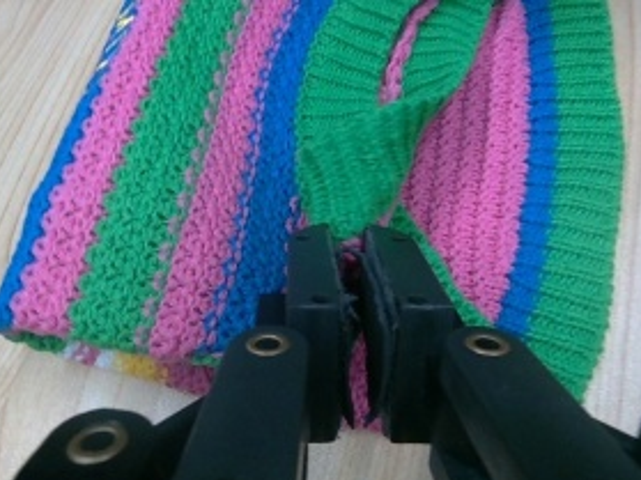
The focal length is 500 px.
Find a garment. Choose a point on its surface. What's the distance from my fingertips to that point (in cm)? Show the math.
Where the fingertips would meet: pixel (354, 284), depth: about 11.2 cm
Garment: pixel (281, 115), depth: about 13.1 cm
Forward = object depth - fingertip depth = 13.1 - 11.2 = 1.9 cm
Right of the fingertips: about -1.7 cm
Down from the fingertips: about -4.4 cm
Total distance = sqrt(forward^2 + right^2 + down^2) = sqrt(1.9^2 + (-1.7)^2 + (-4.4)^2) = 5.1 cm
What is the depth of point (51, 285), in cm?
10.4
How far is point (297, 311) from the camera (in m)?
0.079
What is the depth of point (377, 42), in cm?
13.6
